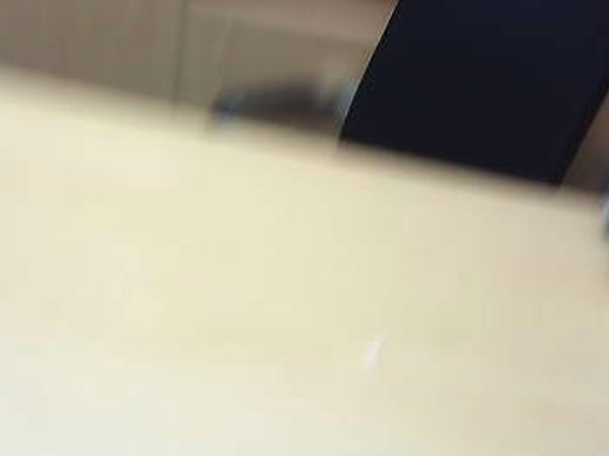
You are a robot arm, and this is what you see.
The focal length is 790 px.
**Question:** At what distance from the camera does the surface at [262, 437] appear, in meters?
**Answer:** 0.550 m

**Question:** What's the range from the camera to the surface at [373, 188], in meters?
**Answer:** 0.996 m

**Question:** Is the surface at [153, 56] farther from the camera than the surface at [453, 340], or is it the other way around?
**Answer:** The surface at [153, 56]

